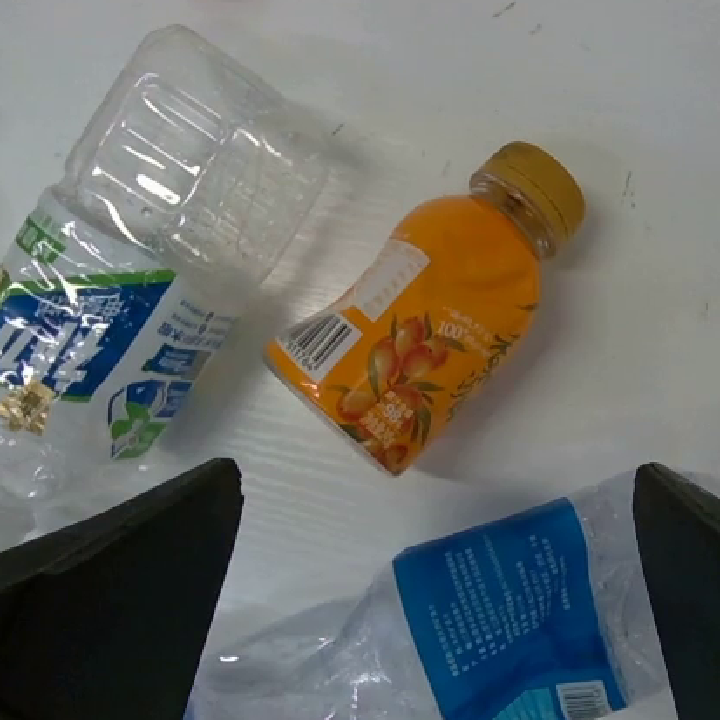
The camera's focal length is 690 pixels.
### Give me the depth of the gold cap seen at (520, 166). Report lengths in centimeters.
It's 22.8 cm away.

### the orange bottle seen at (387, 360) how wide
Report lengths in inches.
roughly 2.1 in

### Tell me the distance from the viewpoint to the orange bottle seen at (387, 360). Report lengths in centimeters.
Somewhere near 20.3 cm.

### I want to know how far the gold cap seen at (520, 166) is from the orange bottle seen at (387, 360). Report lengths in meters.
I get 0.082 m.

